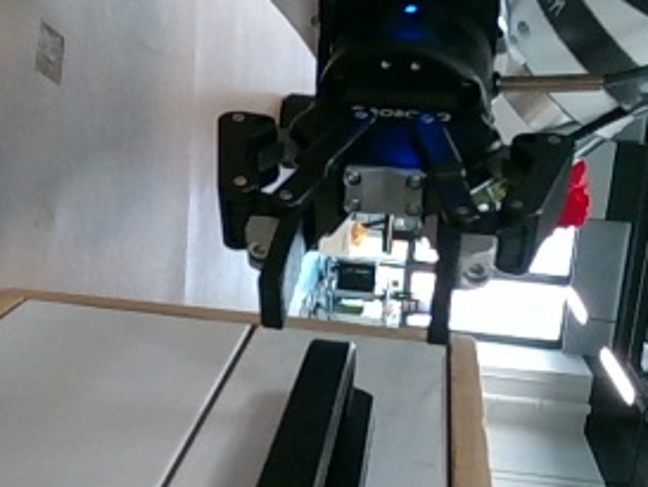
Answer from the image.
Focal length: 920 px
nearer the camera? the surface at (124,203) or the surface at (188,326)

The surface at (188,326)

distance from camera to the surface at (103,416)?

29.9 centimetres

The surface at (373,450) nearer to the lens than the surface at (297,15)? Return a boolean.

True

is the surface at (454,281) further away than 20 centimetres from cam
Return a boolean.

True

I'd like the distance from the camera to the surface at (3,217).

40.0 centimetres

